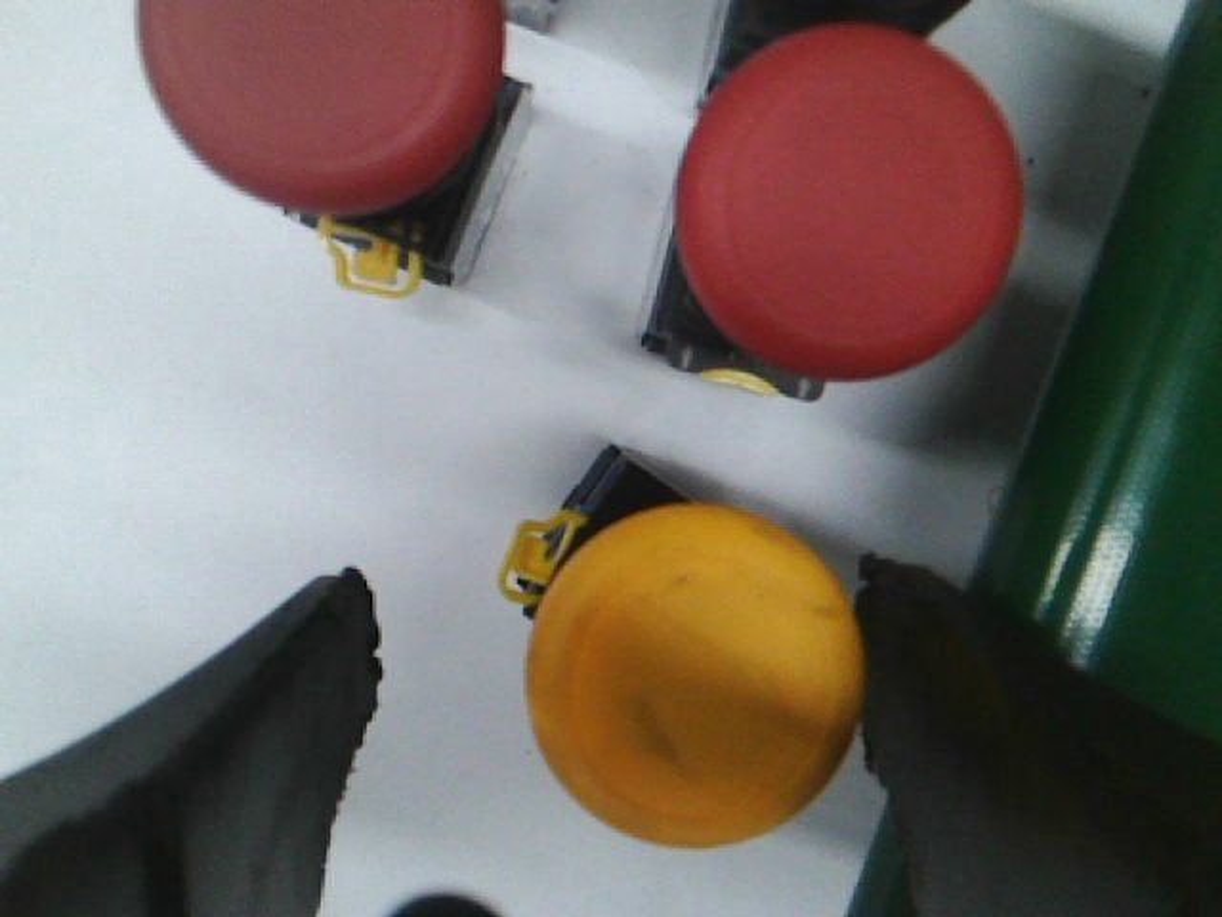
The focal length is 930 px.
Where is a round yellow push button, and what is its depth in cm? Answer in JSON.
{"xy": [697, 667], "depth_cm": 10.3}
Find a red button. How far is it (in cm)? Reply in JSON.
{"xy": [850, 214], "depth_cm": 10.2}
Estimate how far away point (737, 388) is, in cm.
17.8
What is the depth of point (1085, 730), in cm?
7.8
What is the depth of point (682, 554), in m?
0.10
